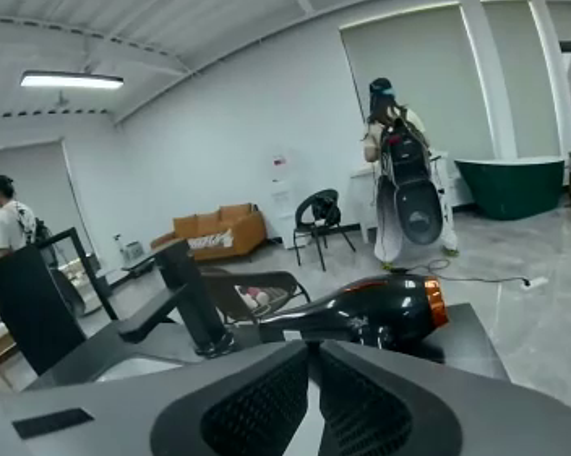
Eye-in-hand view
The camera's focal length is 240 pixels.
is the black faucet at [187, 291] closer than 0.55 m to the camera yes
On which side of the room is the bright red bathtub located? The bathtub is on the right side of the room, but it is dark green rather than bright red.
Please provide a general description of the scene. The photo shows a bright room with white walls and a shiny grey floor, furnished with a brown sofa, dark chairs and a dark green bathtub. Two people wearing backpacks are present, one standing near the bathtub and one at the left edge. In the foreground, a hair dryer and a black faucet-like fixture are near the dark gripper.
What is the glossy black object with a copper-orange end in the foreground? It is a hair dryer.
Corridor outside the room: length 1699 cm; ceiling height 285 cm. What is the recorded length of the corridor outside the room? The recorded length of the corridor is 1699 cm.
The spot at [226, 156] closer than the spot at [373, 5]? no
